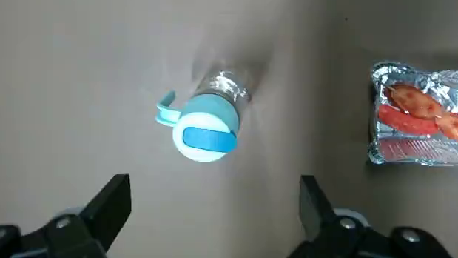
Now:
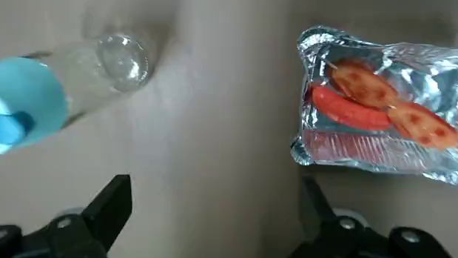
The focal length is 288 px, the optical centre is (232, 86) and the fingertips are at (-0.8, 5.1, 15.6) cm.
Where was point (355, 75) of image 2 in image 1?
[410, 94]
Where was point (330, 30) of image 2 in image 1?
[395, 64]
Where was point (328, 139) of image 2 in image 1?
[391, 143]
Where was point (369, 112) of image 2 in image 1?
[421, 121]
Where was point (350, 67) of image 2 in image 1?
[406, 89]
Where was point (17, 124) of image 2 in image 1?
[234, 138]
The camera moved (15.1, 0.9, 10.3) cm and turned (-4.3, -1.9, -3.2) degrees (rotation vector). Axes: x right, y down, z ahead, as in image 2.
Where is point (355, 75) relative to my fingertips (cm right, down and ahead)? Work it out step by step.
In image 1: (410, 94)
Lens distortion: small
Without the rotation = (410, 94) rotated by (4.3, 1.9, 3.2) degrees = (423, 83)
Disparity in x = 423 − 355 = 68 px
Pixels from centre = 423 − 232 = 191 px
Depth = (focal length × move right − pixels from centre × move ahead) / disparity = (288 × 15.1 − 191 × 10.3) / 68 = (4348.8 − 1967.3) / 68 = 2381.5 / 68 = 35.0 cm
Right of the camera ≈ 15.1 cm
Down from the camera ≈ -1.3 cm
From the fingertips = (right, down, depth) − fingertips = (15.1, -1.3, 35.0) − (-0.8, 5.1, 15.6) = (15.9, -6.4, 19.4) cm
Between the fingers? no
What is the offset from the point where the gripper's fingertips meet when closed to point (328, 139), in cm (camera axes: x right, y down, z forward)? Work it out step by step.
In image 1: (391, 143)
Lens distortion: small
Without the rotation = (391, 143) rotated by (4.3, 1.9, 3.2) degrees = (399, 131)
Disparity in x = 399 − 328 = 71 px
Pixels from centre = 399 − 232 = 167 px
Depth = (focal length × move right − pixels from centre × move ahead) / disparity = (288 × 15.1 − 167 × 10.3) / 71 = (4348.8 − 1720.1) / 71 = 2628.7 / 71 = 37.0 cm
Right of the camera = (x − centre x) × depth / focal length = (328 − 232) × 37.0 / 288 = 12.3 cm
Down from the camera = (y − centre y) × depth / focal length = (139 − 86) × 37.0 / 288 = 6.8 cm
From the fingertips = (right, down, depth) − fingertips = (12.3, 6.8, 37.0) − (-0.8, 5.1, 15.6) = (13.1, 1.7, 21.4) cm
Between the fingers? no
